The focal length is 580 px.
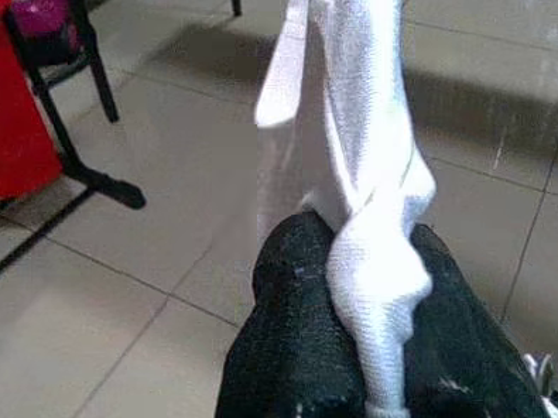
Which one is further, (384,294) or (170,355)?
(170,355)

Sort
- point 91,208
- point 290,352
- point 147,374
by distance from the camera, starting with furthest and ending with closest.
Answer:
point 91,208 > point 147,374 > point 290,352

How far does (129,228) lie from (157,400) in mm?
365

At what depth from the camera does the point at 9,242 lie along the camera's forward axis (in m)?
1.149

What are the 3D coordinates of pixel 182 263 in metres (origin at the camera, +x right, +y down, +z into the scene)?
(-0.178, 0.102, 1.078)

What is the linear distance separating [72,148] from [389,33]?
1.226 meters

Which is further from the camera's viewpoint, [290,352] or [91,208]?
[91,208]

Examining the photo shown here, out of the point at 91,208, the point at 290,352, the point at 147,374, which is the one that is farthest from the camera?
the point at 91,208

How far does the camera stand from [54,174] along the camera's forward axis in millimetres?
1115

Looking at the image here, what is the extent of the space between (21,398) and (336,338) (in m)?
1.006

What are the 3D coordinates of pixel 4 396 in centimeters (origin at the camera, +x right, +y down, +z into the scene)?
(-43.7, 29.9, 93.9)

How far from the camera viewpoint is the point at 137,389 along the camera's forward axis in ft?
3.042

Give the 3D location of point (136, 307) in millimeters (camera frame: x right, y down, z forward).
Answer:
(-250, 173, 1024)

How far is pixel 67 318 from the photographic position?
1.020 metres

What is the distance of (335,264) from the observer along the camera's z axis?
0.065m

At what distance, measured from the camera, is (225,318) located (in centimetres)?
99.5

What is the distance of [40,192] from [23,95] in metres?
0.299

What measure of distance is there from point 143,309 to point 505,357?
1.006 metres

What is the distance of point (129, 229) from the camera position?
1.142 metres

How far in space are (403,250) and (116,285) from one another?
41.22 inches

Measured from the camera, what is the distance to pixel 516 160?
120.7cm

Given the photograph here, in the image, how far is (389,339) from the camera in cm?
6.1

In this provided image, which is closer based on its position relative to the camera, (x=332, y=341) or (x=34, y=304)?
(x=332, y=341)
